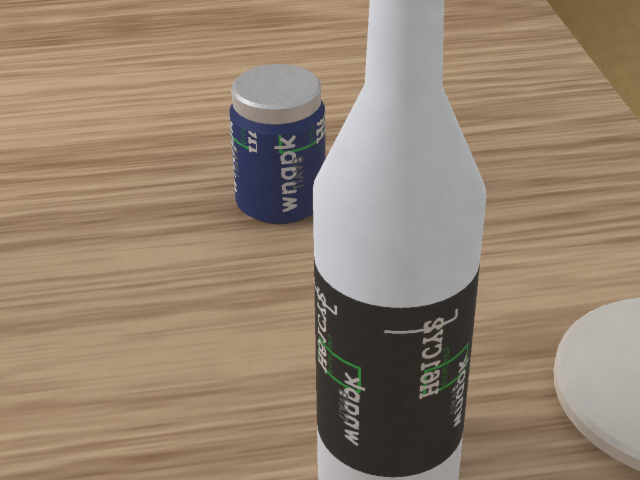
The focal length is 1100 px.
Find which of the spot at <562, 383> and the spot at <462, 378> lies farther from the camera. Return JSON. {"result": "spot at <562, 383>"}
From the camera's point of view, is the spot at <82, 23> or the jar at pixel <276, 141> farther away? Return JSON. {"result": "spot at <82, 23>"}
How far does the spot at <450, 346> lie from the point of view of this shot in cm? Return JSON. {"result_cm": 49.8}
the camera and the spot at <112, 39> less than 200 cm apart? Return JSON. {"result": true}
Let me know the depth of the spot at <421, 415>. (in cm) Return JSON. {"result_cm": 51.6}
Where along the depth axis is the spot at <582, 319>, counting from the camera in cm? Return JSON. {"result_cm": 67.0}
